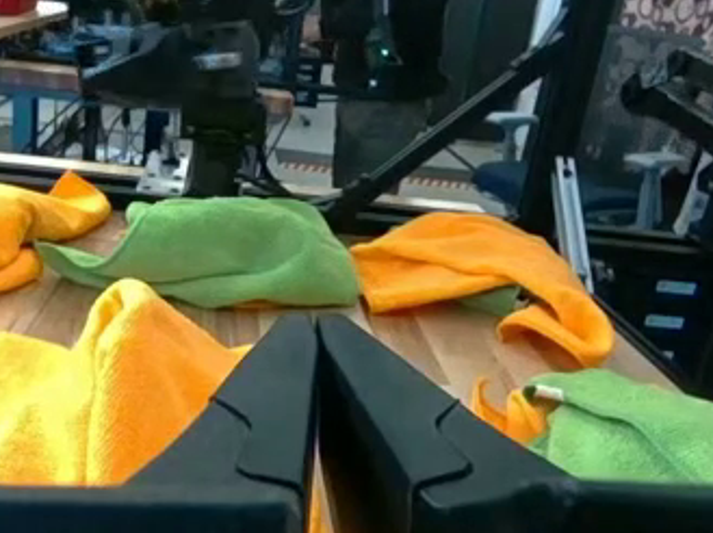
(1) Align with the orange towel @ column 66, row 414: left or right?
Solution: left
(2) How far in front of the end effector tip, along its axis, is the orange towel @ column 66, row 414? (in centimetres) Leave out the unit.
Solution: 20
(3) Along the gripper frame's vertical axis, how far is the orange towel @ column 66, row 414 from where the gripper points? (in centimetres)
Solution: down by 15
